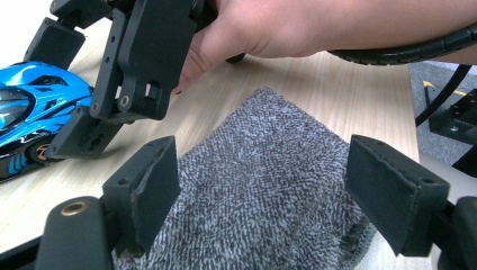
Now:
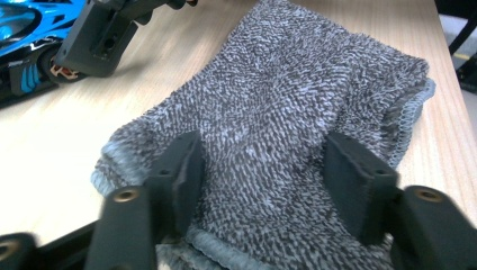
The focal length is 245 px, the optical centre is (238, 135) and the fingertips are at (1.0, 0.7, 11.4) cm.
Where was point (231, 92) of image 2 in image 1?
[207, 176]
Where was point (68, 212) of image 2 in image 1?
out of view
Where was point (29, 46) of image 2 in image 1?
[19, 140]
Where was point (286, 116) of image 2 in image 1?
[251, 216]
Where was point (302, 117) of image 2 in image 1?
[265, 217]
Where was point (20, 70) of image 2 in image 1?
[8, 159]
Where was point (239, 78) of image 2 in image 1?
[219, 164]
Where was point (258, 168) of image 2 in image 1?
[221, 264]
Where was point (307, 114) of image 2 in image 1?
[271, 214]
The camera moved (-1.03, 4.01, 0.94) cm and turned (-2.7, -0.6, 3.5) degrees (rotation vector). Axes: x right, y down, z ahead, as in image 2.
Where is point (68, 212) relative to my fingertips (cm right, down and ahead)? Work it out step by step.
Match in image 1: out of view, so can't triangulate
Depth ≈ 10.3 cm
Right of the camera ≈ -7.3 cm
Down from the camera ≈ 3.3 cm
Offset = (right, down, depth) − fingertips = (-7.3, 3.3, 10.3) − (1.0, 0.7, 11.4) = (-8.3, 2.6, -1.1) cm
If I closed now, would that point be between the fingertips? no
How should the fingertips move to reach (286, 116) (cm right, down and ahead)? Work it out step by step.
Match in image 1: (251, 216)
Lens distortion: small
Without the rotation = (251, 216) rotated by (2.7, 0.6, -3.5) degrees = (258, 202)
Shift in y = 202 − 116 = 86 px
Pixels from centre = 202 − 135 = 67 px
Depth = (focal length × move down − pixels from centre × move ahead) / shift = (245 × 4.01 − 67 × 0.94) / 86 = (982.45 − 62.98) / 86 = 919.47 / 86 = 10.7 cm
Right of the camera = (x − centre x) × depth / focal length = (286 − 238) × 10.7 / 245 = 2.1 cm
Down from the camera = (y − centre y) × depth / focal length = (116 − 135) × 10.7 / 245 = -0.8 cm
Offset = (right, down, depth) − fingertips = (2.1, -0.8, 10.7) − (1.0, 0.7, 11.4) = (1.1, -1.5, -0.7) cm
If I closed now, would that point be between the fingertips? maybe
